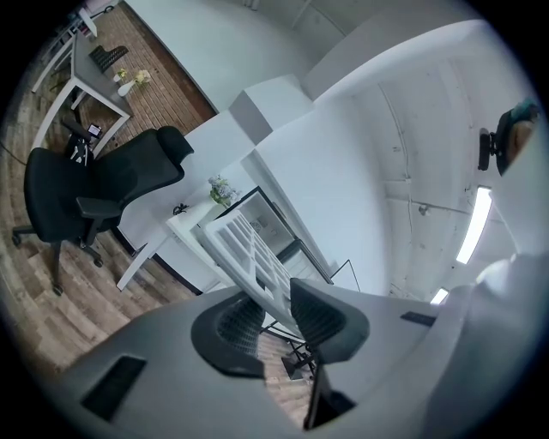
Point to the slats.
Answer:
(244, 249)

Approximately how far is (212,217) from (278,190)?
643 mm

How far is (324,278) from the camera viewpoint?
743 millimetres

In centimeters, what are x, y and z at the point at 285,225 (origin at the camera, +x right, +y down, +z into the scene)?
(5.7, 4.9, 73.7)

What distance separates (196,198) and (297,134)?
3.390 ft

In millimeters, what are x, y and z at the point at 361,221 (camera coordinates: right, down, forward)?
(1207, 60, 1616)

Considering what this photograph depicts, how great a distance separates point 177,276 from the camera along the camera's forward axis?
1.059 m

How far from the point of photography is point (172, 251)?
3.304 ft

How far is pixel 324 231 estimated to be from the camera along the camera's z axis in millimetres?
1401

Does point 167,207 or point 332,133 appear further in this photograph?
point 332,133

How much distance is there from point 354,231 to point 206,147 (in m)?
1.905

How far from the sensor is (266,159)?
1.029 metres

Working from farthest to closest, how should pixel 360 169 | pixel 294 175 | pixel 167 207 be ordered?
pixel 360 169
pixel 294 175
pixel 167 207

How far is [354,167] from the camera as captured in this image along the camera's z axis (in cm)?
139.8

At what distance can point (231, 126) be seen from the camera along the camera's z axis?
843 millimetres

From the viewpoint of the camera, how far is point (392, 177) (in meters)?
1.519

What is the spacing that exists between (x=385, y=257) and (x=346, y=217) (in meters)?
1.824

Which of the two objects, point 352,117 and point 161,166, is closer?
point 161,166
